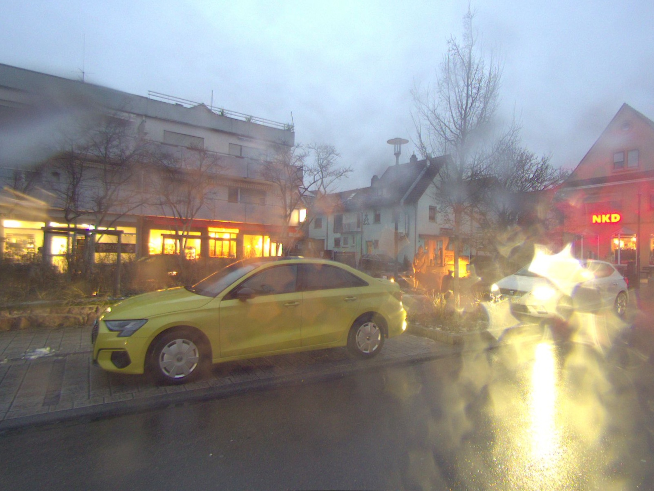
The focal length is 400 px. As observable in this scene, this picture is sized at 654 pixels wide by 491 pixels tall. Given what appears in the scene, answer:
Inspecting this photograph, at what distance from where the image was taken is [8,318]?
7.41 metres

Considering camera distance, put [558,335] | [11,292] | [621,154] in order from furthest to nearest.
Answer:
[621,154] → [558,335] → [11,292]

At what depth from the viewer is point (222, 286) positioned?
16.5ft

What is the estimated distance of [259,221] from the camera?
1063 inches

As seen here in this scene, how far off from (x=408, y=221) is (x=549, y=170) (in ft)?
66.5

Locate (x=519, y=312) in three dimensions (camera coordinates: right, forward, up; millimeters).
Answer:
(4455, 9186, -1494)

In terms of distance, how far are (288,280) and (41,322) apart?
17.2 ft

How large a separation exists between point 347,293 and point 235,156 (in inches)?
855

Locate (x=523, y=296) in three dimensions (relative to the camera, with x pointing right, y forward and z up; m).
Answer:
(4.50, 9.11, -1.12)

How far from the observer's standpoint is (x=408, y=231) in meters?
37.2

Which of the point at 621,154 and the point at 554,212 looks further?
the point at 621,154

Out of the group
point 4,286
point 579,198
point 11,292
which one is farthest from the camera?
point 579,198

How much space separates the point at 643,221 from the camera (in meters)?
29.9

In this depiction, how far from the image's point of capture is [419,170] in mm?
9142

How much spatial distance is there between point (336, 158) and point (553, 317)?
6.35m

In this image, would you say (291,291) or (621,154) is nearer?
(291,291)

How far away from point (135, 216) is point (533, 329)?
2120cm

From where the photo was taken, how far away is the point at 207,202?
81.2 feet

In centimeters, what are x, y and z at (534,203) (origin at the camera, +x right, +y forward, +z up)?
(883, 1699, 174)

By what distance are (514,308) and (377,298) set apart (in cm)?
487

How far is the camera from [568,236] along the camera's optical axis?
3427 centimetres

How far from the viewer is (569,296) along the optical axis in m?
9.20

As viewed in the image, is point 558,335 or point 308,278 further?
point 558,335
